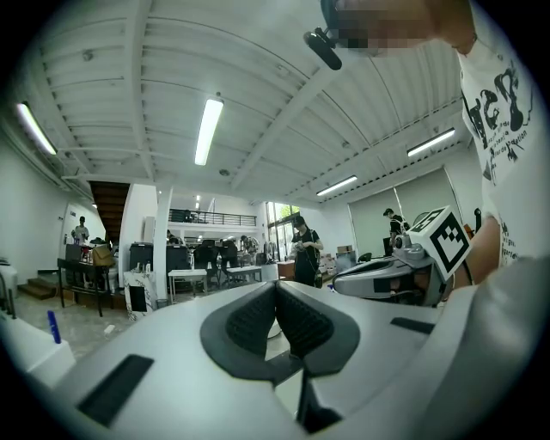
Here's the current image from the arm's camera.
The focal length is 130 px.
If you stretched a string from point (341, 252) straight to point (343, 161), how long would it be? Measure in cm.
376 centimetres
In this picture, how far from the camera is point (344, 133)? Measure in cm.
213 centimetres
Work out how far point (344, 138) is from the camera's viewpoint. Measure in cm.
227 centimetres
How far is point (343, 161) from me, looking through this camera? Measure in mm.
3067 millimetres
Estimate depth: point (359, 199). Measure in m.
4.94 metres
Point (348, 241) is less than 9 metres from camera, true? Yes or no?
yes
